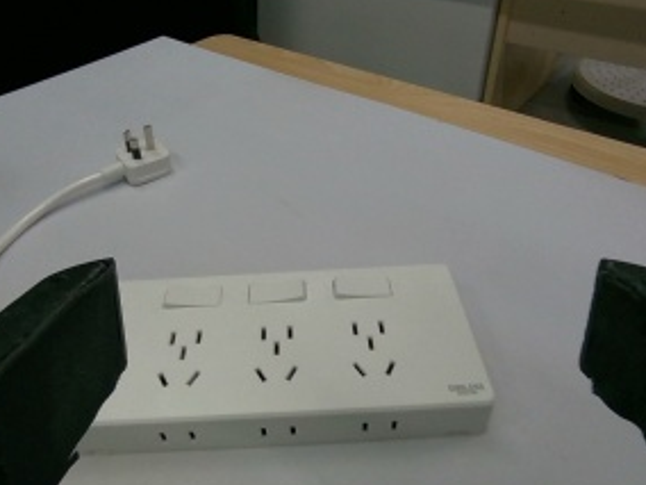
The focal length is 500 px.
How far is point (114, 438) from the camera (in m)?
0.210
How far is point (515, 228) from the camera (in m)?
0.324
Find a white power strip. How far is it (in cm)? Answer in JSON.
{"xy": [303, 351], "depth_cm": 22.8}
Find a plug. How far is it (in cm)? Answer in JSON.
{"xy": [142, 160], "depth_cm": 37.7}
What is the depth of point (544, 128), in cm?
46.3
